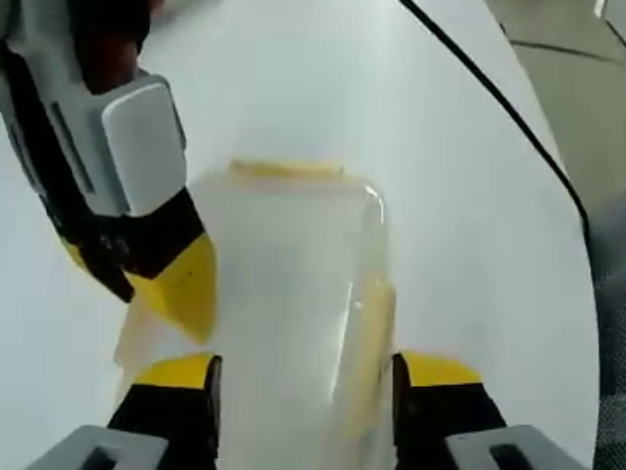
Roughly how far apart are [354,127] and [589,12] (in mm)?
2906

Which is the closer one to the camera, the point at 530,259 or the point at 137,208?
the point at 137,208

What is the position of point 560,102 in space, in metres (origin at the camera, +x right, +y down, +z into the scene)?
(1.178, -0.595, 1.208)

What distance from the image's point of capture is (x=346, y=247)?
22.9 centimetres

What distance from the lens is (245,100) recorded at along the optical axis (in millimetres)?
323

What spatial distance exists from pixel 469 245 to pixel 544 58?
6.150 feet

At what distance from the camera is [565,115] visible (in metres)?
1.17

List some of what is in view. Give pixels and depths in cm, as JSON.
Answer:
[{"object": "lid", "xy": [288, 290], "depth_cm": 22.2}]

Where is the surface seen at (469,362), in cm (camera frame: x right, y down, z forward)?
(9.1, 7.8, 17.7)

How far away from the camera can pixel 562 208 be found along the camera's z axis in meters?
0.21

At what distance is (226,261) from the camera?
241mm

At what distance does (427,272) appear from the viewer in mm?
209

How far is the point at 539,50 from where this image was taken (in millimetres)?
1383

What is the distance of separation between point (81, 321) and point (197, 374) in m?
0.22

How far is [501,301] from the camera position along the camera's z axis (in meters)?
0.19

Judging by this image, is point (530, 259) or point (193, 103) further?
point (193, 103)

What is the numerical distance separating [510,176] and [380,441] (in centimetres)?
20.7

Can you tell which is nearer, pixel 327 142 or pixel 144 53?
pixel 327 142
